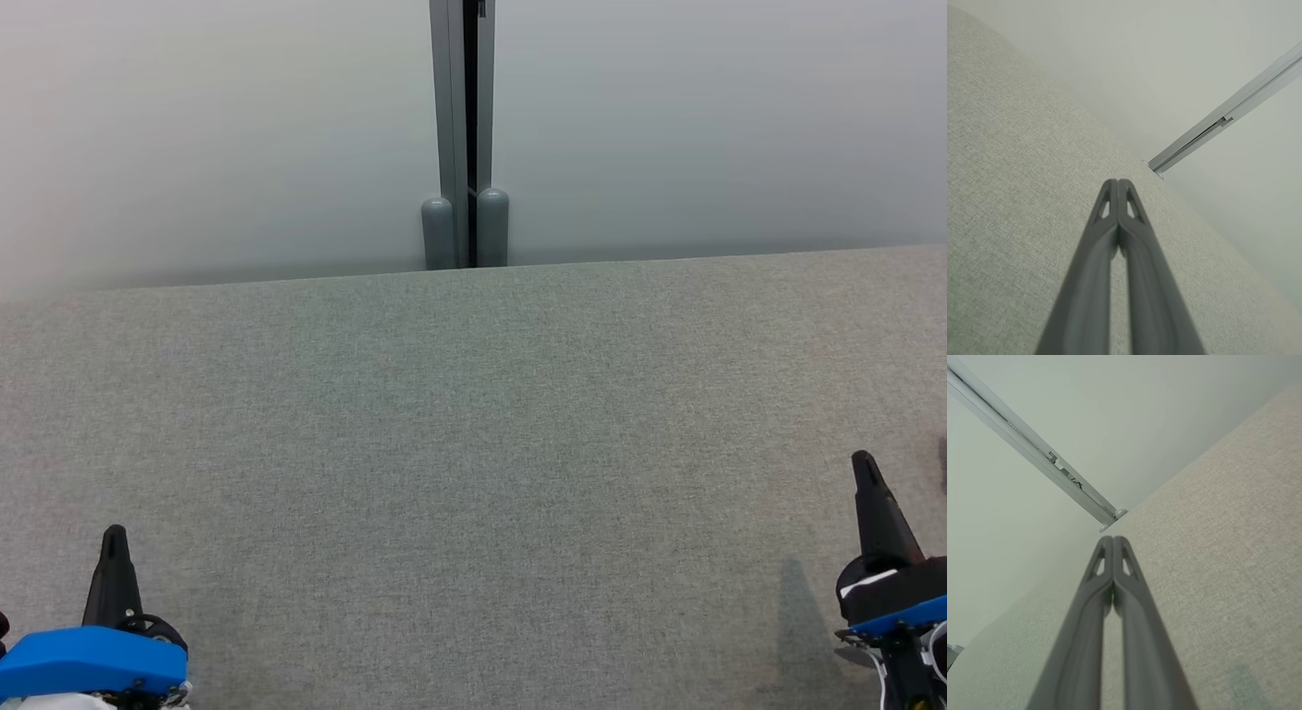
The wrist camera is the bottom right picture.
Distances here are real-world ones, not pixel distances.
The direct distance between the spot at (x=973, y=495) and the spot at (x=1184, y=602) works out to 71 centimetres.
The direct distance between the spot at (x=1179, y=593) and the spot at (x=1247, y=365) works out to 59 centimetres.
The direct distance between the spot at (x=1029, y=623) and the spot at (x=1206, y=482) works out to 35 centimetres.
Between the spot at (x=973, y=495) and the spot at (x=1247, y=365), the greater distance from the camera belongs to the spot at (x=973, y=495).
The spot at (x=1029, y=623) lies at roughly 41 centimetres from the camera.
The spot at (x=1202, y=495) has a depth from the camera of 30 centimetres.
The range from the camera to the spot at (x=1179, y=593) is 23 centimetres.
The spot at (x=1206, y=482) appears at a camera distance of 31 centimetres.
